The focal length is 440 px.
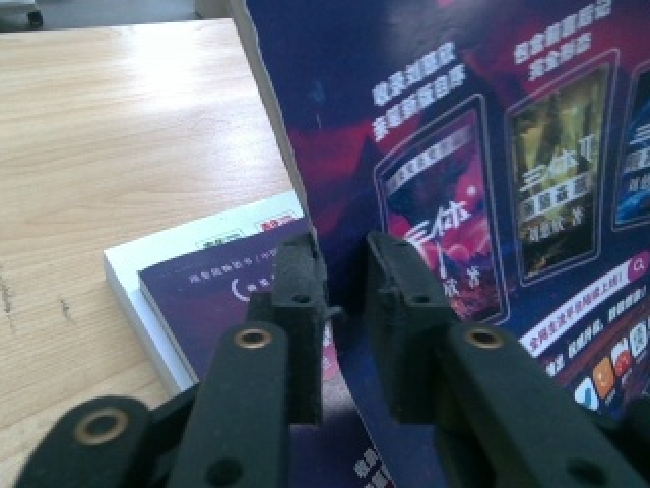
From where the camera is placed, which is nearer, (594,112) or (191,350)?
(594,112)

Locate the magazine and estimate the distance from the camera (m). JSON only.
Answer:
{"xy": [494, 204], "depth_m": 0.130}

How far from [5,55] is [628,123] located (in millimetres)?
405

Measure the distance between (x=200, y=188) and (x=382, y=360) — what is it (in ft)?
0.686

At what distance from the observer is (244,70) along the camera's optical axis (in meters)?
0.391

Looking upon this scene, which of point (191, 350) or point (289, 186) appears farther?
point (289, 186)

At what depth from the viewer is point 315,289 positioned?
0.083 m

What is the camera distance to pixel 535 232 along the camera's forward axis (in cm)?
14.4

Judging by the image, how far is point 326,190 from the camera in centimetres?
9.6

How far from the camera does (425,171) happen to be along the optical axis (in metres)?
0.113

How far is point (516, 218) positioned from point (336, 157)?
2.78 inches

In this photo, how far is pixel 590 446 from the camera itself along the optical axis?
50mm

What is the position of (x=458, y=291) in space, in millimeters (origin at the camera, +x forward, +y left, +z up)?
(136, -40, -15)

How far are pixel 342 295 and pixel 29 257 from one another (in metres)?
0.177

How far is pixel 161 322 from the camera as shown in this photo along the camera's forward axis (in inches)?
6.71

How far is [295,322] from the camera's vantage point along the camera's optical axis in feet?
0.255

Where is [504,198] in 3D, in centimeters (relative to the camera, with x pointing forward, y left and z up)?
(13.1, -5.2, 1.3)

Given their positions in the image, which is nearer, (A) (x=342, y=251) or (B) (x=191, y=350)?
(A) (x=342, y=251)
